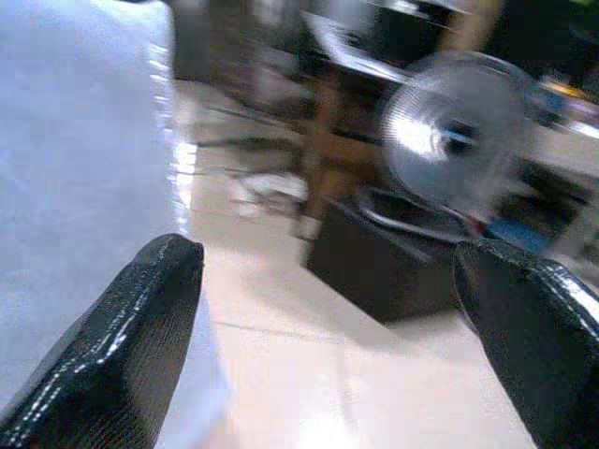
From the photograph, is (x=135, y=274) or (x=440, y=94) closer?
(x=135, y=274)

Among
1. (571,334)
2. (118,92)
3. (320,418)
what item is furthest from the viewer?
(320,418)

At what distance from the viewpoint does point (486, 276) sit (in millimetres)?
87

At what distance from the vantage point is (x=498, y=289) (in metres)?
0.083

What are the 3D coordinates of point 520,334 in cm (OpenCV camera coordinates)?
(4.4, 2.3, 7.6)

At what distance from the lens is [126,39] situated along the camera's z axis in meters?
0.259

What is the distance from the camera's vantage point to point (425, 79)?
3.387 ft

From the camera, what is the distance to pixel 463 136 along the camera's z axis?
1.008 m

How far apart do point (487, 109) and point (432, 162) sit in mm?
196

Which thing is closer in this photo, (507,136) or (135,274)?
(135,274)

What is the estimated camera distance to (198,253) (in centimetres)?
10.2

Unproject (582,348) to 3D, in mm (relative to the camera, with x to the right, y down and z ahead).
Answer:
(47, 21, 63)

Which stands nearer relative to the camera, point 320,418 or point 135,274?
point 135,274

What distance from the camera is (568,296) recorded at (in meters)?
0.068

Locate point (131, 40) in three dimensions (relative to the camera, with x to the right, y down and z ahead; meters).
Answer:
(-0.115, -0.124, 0.262)

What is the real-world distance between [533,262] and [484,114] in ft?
3.615

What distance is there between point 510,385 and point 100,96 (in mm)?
270

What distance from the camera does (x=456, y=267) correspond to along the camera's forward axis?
106 mm

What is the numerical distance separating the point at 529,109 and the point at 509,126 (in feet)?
0.215

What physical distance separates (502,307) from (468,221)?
1276 mm

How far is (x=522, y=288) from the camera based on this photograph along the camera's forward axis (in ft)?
0.247

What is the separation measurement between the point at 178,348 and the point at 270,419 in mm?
925

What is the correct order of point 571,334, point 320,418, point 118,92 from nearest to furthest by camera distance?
point 571,334
point 118,92
point 320,418
